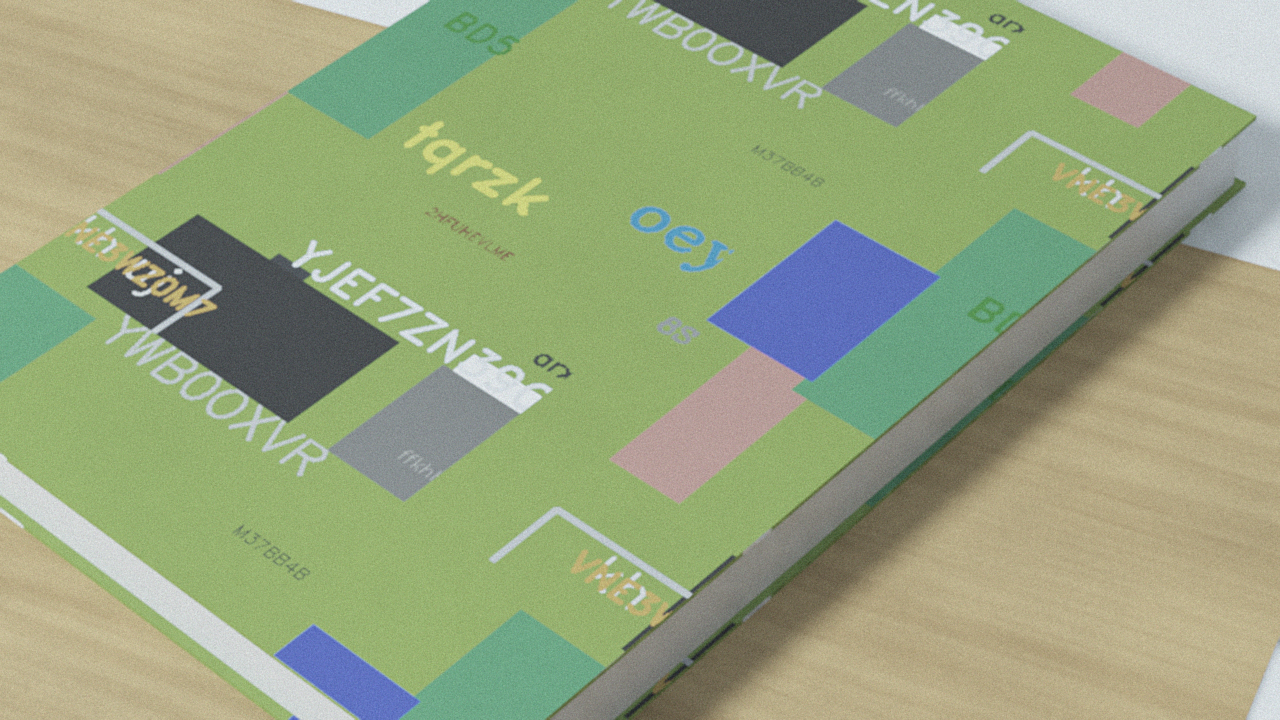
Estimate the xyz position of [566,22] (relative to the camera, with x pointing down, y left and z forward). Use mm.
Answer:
(-64, 14, 541)

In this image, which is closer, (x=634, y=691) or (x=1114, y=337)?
(x=634, y=691)

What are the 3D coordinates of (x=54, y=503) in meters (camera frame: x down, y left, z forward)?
(0.023, 0.094, 0.461)

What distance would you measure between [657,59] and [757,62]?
0.73 inches

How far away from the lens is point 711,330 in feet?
1.566

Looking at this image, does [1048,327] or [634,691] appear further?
[1048,327]

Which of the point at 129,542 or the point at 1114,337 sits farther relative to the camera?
the point at 1114,337

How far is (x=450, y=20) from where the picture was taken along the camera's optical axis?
1.778 feet

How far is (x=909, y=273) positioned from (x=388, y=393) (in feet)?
0.299

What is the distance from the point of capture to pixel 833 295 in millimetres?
483

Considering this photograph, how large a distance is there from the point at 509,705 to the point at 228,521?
0.194ft

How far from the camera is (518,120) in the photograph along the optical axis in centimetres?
51.9

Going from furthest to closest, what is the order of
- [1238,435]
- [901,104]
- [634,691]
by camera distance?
[901,104]
[1238,435]
[634,691]

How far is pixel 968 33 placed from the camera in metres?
0.535

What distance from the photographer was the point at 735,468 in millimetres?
454

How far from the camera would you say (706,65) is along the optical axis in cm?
53.0

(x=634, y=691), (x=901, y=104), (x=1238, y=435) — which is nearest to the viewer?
(x=634, y=691)

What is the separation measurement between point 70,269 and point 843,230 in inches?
5.25

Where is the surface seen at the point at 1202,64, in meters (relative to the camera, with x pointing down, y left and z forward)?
(-0.057, -0.109, 0.555)

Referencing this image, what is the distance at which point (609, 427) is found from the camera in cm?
46.1

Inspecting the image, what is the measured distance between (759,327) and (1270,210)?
0.353ft

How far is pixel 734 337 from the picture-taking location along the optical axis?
1.561ft
